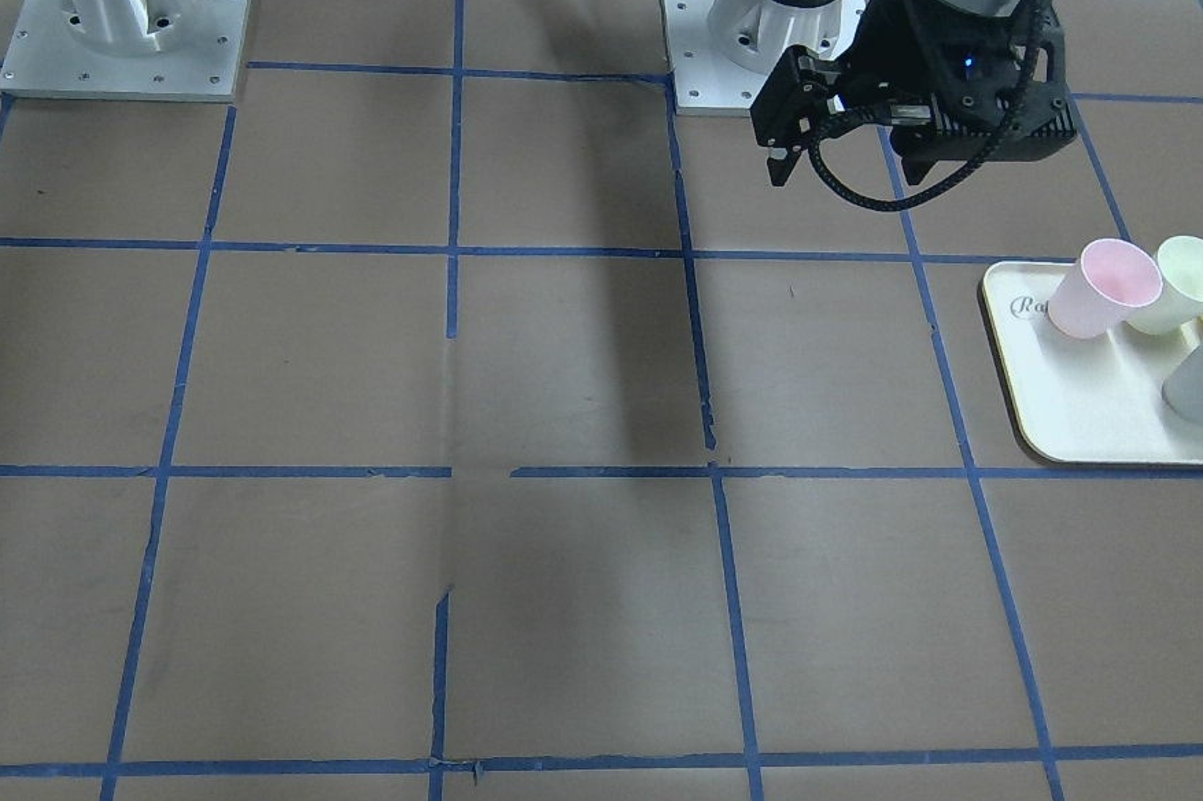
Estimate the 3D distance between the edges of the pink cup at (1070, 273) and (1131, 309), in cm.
7.2
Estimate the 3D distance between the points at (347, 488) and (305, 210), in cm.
31.0
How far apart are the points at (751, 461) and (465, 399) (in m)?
0.27
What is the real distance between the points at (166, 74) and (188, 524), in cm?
51.6
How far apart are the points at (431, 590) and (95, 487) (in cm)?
30.9
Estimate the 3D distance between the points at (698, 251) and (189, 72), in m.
0.59
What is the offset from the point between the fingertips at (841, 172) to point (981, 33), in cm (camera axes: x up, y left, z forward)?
4.2, -1.7, -15.7
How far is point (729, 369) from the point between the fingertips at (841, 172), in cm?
32.5
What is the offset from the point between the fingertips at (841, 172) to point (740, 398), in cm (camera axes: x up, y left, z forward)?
-16.8, 0.4, 27.9
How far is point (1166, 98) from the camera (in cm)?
112.6
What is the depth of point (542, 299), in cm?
94.3
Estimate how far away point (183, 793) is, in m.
0.72
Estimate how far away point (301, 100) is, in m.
1.05
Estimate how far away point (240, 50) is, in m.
1.09
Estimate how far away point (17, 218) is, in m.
0.96
